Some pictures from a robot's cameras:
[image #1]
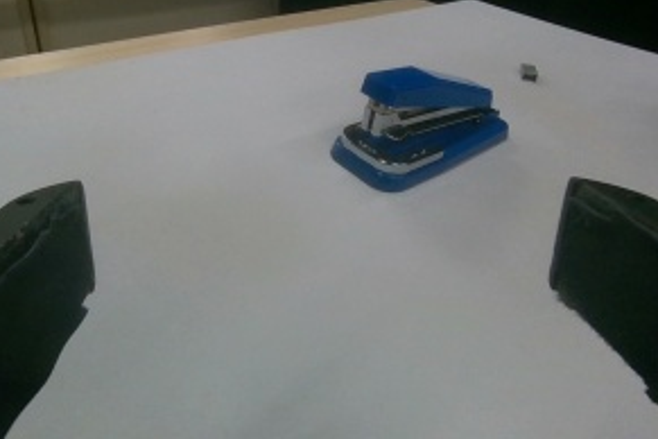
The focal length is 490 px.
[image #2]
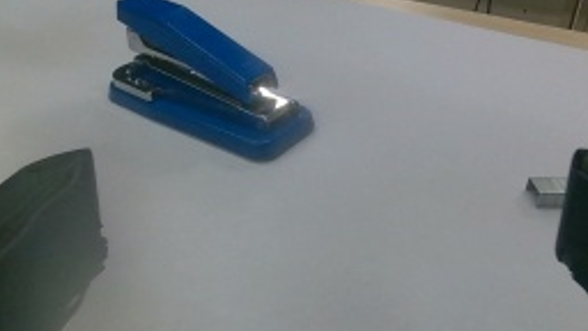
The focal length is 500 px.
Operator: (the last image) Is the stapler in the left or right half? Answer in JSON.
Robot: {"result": "left"}
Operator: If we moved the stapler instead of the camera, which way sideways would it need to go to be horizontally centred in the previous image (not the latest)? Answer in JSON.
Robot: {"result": "left"}
